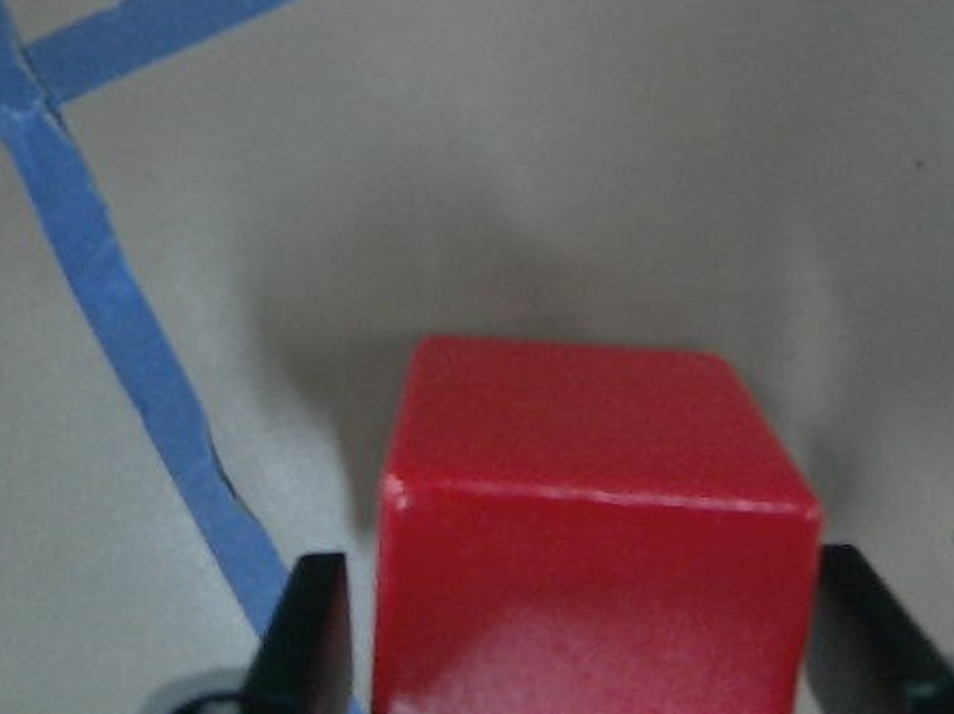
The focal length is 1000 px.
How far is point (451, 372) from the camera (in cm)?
14.1
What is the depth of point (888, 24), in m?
0.146
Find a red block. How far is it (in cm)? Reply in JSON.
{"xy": [597, 564], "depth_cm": 11.1}
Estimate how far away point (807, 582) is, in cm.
11.2
